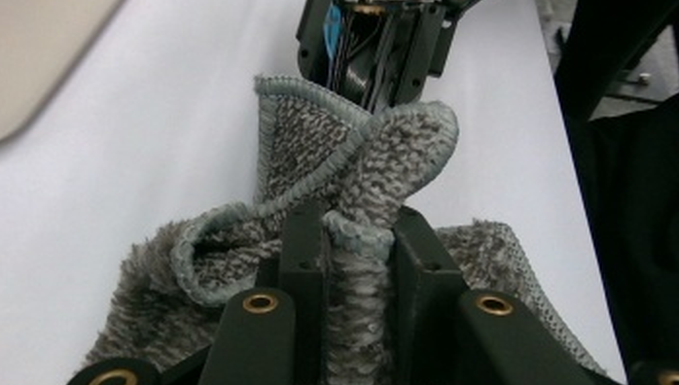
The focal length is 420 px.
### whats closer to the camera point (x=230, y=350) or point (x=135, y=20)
point (x=230, y=350)

